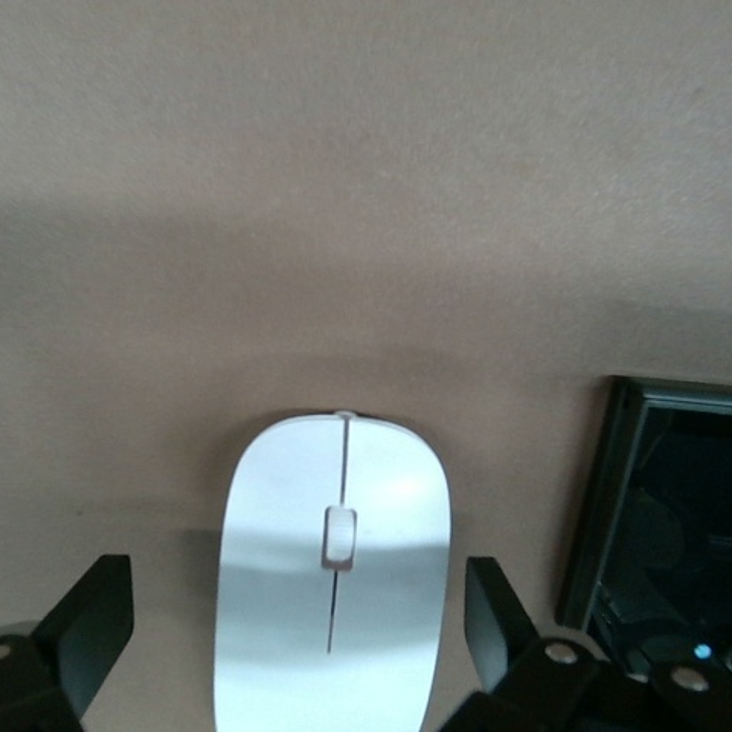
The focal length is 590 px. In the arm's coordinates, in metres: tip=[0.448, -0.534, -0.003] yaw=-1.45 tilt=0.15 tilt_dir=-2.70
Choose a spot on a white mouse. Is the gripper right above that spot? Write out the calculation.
White mouse: pixel (334, 587)
Spot straight below the gripper: (298, 596)
Error right in the image ≈ 0.009 m
Error up in the image ≈ 0.016 m
Image right, in the arm's axes = (cos(yaw), sin(yaw)) = (cos(-1.45), sin(-1.45)) = (0.121, -0.993)
Image up, in the arm's axes = (-sin(yaw), cos(yaw)) = (0.993, 0.121)
Move = error right × image right + error up × image up = 0.009 × (0.121, -0.993) + 0.016 × (0.993, 0.121) = (0.017, -0.007) m
New position = tip + move = (0.448, -0.534) + (0.017, -0.007) = (0.465, -0.541) m
Distance to move = √(0.017² + (-0.007)²) = 0.018 m
Lined up (within 0.02 m)? 0.018 < 0.02, so yes
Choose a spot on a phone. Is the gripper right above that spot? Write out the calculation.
Phone: pixel (699, 526)
Spot straight below the gripper: (298, 596)
Error right in the image ≈ 0.107 m
Error up in the image ≈ 0.020 m
Image right, in the arm's axes = (cos(yaw), sin(yaw)) = (cos(-1.45), sin(-1.45)) = (0.121, -0.993)
Image up, in the arm's axes = (-sin(yaw), cos(yaw)) = (0.993, 0.121)
Move = error right × image right + error up × image up = 0.107 × (0.121, -0.993) + 0.020 × (0.993, 0.121) = (0.033, -0.104) m
New position = tip + move = (0.448, -0.534) + (0.033, -0.104) = (0.481, -0.638) m
Distance to move = √(0.033² + (-0.104)²) = 0.109 m
Lined up (within 0.02 m)? 0.109 ≥ 0.02, so no
